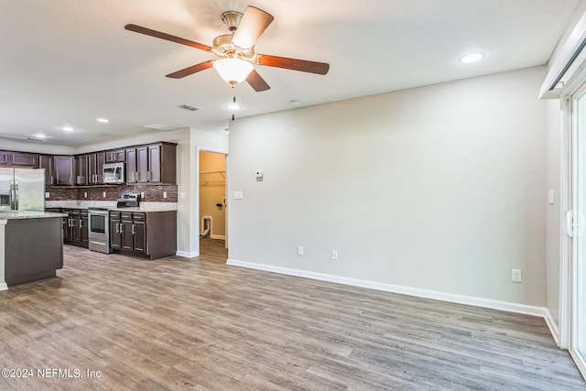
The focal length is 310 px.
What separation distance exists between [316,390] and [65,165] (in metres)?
8.01

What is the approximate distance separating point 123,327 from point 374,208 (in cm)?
293

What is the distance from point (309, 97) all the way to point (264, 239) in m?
2.20

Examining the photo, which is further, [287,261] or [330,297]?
[287,261]

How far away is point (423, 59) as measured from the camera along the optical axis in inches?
111

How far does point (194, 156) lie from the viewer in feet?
18.9

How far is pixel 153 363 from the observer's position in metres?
2.19

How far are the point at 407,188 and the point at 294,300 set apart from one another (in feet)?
6.06

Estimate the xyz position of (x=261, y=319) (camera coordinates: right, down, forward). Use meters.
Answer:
(-0.30, 1.19, 2.96)

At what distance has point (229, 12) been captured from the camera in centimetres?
204

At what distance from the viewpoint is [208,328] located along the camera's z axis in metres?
2.76

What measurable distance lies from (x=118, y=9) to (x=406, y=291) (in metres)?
3.77

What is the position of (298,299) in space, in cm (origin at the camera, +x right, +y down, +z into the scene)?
(7, 118, 348)

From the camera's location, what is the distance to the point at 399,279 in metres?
3.68

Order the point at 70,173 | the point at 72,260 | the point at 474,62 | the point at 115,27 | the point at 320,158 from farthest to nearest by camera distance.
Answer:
the point at 70,173 > the point at 72,260 > the point at 320,158 > the point at 474,62 > the point at 115,27

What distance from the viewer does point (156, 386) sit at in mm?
1936

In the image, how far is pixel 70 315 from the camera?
3033mm

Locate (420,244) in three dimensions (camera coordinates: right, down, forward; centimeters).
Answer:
(147, 56, 355)

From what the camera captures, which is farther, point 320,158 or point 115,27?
point 320,158

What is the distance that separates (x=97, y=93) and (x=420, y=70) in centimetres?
366

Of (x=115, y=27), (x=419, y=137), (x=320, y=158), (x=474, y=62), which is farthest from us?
(x=320, y=158)

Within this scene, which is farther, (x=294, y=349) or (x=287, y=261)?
(x=287, y=261)

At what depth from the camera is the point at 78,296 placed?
11.8 feet
